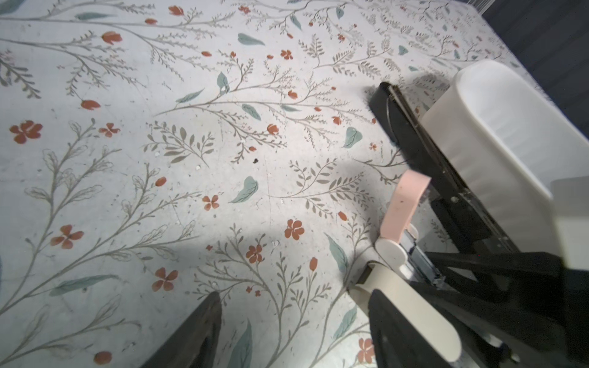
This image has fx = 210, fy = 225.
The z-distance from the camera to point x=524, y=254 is 14.4 centimeters.
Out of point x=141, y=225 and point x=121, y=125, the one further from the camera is point x=121, y=125.
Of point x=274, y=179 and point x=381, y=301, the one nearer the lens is point x=381, y=301.
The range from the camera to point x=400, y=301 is 13.6 centimeters.
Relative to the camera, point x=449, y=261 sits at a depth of 17.2 centimeters.
